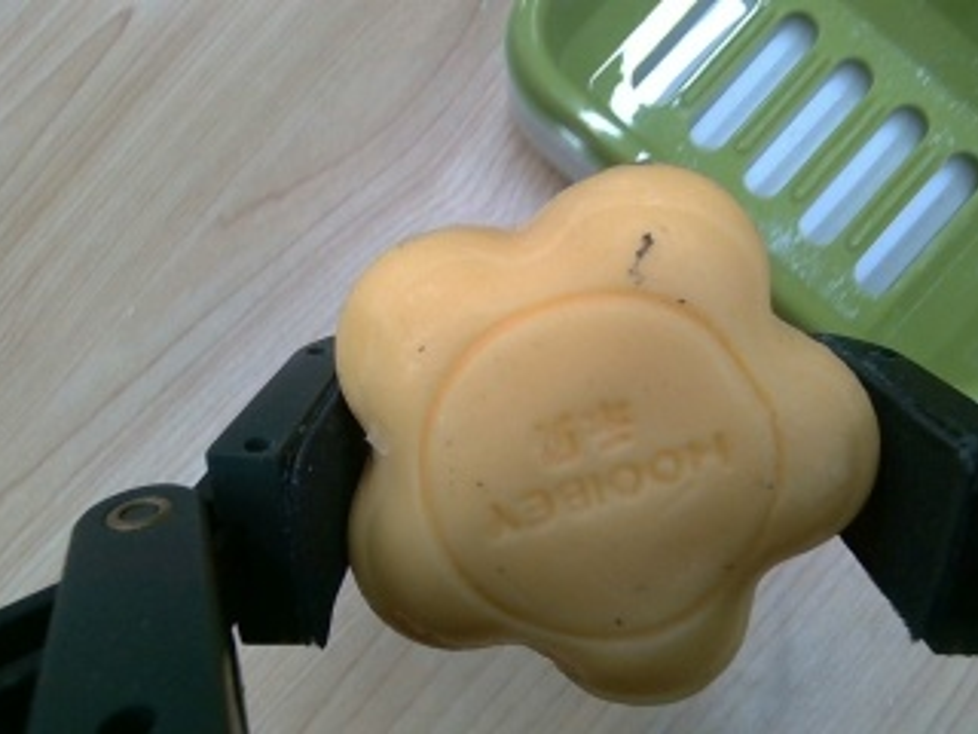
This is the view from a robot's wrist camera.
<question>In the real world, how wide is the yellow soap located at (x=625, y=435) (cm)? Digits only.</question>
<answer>5.6</answer>
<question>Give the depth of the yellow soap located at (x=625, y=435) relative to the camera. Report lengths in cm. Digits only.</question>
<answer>6.2</answer>
